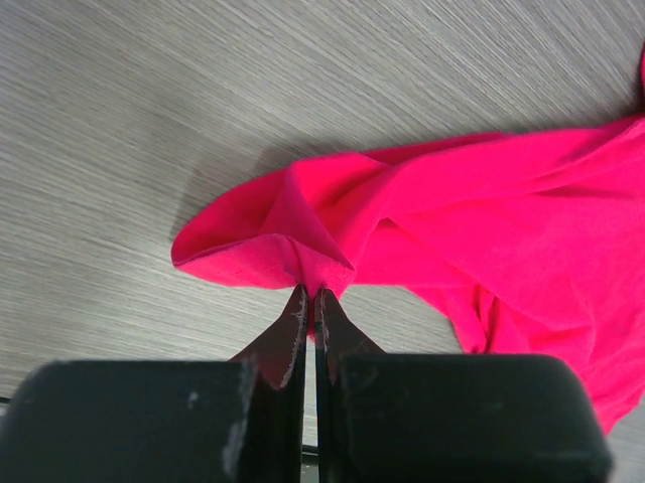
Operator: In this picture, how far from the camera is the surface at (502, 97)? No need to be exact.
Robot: 29 centimetres
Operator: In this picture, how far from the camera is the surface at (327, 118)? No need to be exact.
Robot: 25 centimetres
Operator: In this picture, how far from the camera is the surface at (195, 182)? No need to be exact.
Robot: 23 centimetres
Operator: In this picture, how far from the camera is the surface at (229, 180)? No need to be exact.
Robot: 24 centimetres
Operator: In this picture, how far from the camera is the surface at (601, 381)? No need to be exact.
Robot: 45 centimetres
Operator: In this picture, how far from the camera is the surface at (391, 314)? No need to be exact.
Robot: 33 centimetres
